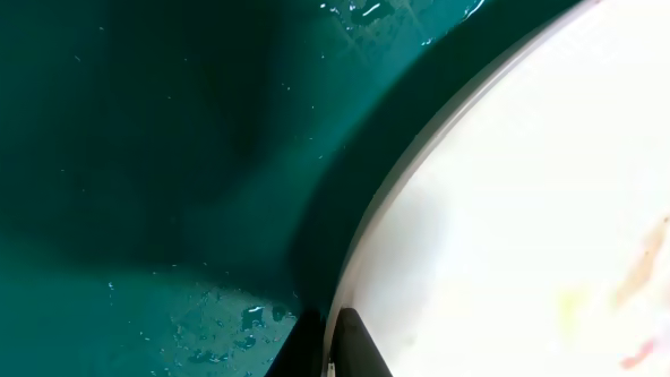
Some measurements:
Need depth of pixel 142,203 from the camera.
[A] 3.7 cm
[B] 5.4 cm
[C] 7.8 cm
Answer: C
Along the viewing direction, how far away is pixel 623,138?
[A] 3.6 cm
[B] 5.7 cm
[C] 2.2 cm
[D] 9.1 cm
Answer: D
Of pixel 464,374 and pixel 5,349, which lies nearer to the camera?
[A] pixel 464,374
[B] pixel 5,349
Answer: B
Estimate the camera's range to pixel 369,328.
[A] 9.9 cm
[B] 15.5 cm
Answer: A
